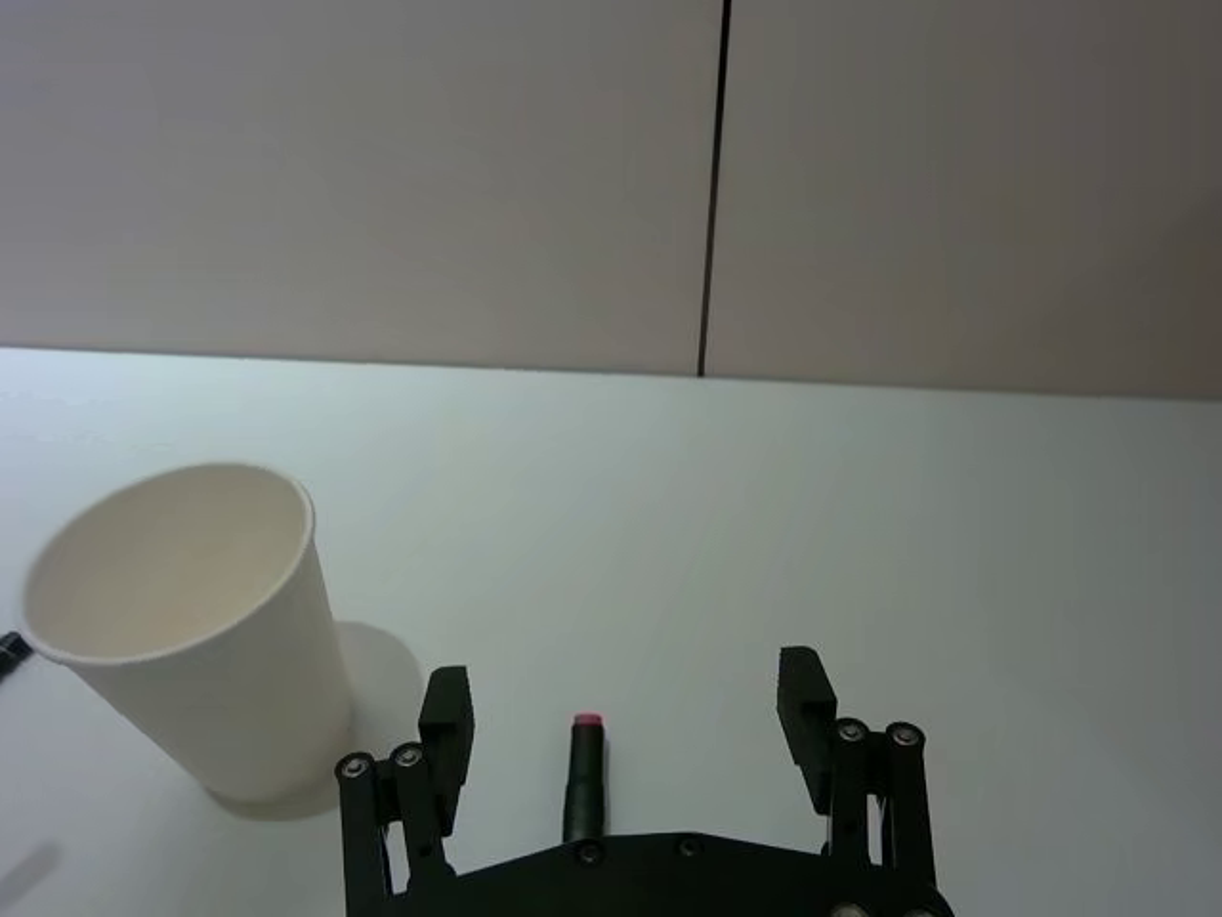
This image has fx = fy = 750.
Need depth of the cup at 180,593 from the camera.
281 millimeters

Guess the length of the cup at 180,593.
121 millimeters

